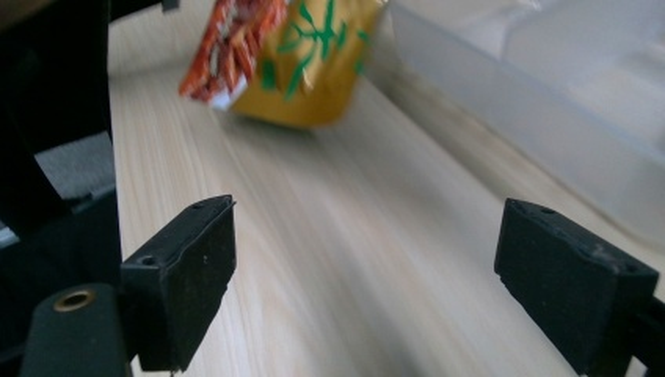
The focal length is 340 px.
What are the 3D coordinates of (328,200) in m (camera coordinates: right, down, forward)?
(-0.002, 0.007, 0.197)

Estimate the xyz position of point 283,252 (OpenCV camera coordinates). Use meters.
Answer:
(-0.026, 0.034, 0.181)

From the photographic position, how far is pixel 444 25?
0.939 feet

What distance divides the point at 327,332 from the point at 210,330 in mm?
57

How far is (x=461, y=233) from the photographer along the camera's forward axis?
0.169m

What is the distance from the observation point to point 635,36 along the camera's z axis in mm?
211

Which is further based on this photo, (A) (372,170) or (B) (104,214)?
(B) (104,214)

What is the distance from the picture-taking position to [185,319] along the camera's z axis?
0.067m

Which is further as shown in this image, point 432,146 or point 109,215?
point 109,215

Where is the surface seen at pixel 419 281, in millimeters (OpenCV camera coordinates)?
(41, 43, 158)

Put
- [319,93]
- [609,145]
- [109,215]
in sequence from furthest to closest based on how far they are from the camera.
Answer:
[109,215], [319,93], [609,145]

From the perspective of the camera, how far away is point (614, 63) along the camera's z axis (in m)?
0.220

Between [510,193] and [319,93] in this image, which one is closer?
[510,193]

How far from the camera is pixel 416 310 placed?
0.495ft

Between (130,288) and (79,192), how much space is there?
137.3cm

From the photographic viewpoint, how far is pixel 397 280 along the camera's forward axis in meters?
0.161

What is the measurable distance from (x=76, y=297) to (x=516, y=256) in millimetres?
95

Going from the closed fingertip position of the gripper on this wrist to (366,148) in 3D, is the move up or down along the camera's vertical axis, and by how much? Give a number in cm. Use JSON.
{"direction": "up", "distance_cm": 3.2}

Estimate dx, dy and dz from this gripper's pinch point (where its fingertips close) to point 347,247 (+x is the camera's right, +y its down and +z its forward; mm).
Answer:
(-1, 24, 64)

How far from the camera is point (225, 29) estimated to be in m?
0.197

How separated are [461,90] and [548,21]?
53mm

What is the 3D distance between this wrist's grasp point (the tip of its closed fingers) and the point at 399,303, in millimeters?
65

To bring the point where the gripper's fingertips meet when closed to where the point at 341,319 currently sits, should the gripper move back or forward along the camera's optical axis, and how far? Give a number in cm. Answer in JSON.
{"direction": "forward", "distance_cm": 4.2}

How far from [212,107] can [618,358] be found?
27.7 cm

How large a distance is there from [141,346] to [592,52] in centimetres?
26.1

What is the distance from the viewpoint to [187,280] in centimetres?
6.7

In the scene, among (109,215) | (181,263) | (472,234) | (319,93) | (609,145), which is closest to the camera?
(181,263)
